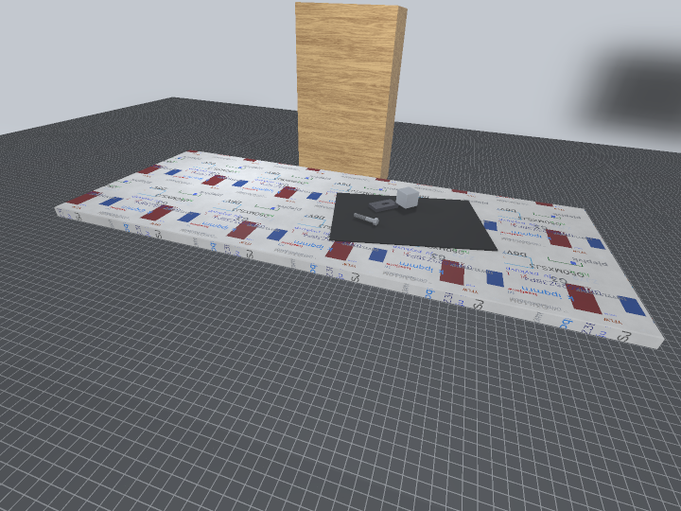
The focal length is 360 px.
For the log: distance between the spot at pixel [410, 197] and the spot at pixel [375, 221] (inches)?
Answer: 5.8 inches
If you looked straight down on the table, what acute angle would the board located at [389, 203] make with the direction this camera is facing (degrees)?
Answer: 60°
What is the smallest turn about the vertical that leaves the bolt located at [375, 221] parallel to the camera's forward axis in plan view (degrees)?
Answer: 58°
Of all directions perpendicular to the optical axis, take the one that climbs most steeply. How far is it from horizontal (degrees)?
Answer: 57°
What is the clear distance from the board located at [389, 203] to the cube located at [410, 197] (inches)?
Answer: 0.4 inches
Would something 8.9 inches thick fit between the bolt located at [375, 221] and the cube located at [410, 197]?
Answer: No
